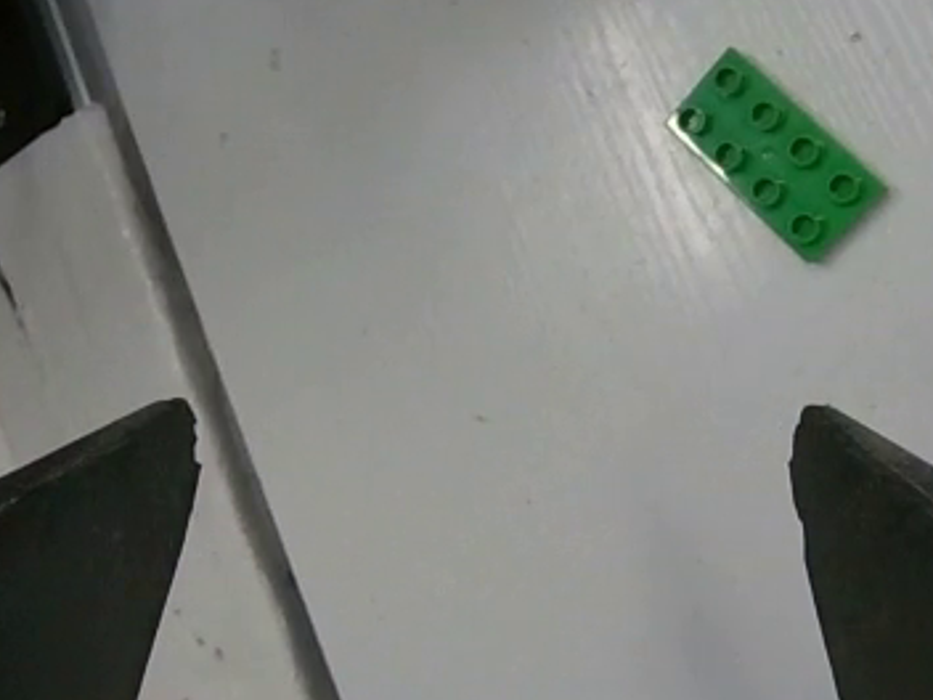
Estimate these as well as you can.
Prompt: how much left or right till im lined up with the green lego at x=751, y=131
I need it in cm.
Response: Probably 7.2 centimetres right.

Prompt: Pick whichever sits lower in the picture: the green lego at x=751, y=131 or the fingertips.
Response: In the picture, the fingertips appear lower than the green lego at x=751, y=131.

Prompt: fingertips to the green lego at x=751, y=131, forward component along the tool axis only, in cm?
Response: Still 16.0 centimetres.

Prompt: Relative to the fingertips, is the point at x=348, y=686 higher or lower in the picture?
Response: The point at x=348, y=686 is lower in the picture.

